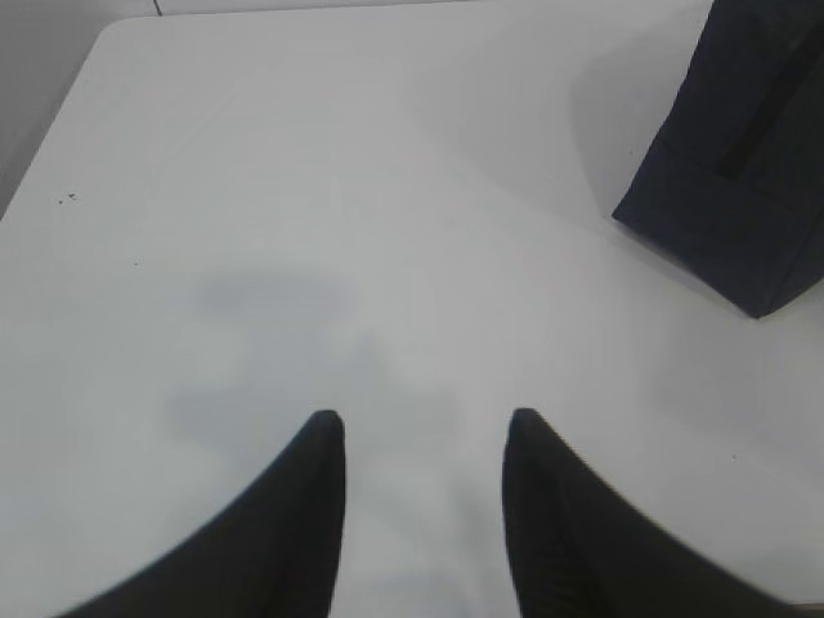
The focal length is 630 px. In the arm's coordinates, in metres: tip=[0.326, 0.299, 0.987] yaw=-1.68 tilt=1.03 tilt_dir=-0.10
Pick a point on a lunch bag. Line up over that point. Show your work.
Lunch bag: pixel (734, 180)
Where the gripper would land: below the picture
Gap right in the picture ≈ 0.178 m
Gap up in the picture ≈ 0.229 m
Picture right, in the arm's axes = (cos(yaw), sin(yaw)) = (cos(-1.68), sin(-1.68)) = (-0.109, -0.994)
Picture up, in the arm's axes = (-sin(yaw), cos(yaw)) = (0.994, -0.109)
Move = gap right × picture right + gap up × picture up = 0.178 × (-0.109, -0.994) + 0.229 × (0.994, -0.109) = (0.208, -0.202) m
Target = tip + move = (0.326, 0.299) + (0.208, -0.202) = (0.534, 0.097) m
Length of the move = √(0.208² + (-0.202)²) = 0.290 m
Already lined up (within 0.02 m)? 0.290 ≥ 0.02, so no
